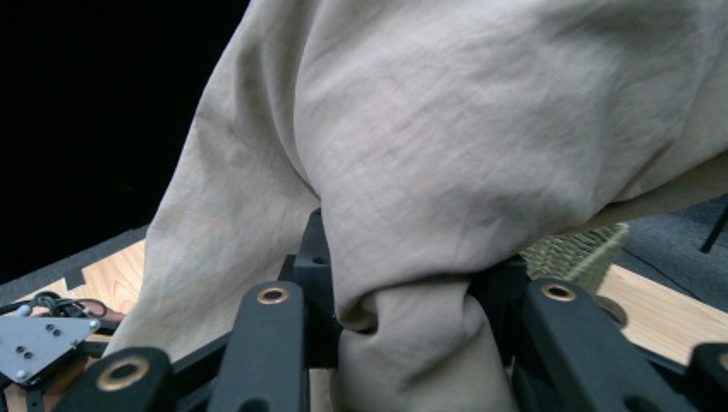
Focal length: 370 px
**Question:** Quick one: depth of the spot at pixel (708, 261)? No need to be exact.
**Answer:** 1.27 m

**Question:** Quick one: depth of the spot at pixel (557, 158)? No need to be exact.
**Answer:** 0.06 m

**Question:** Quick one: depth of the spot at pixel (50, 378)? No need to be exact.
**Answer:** 0.32 m

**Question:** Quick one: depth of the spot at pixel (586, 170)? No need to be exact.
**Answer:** 0.07 m

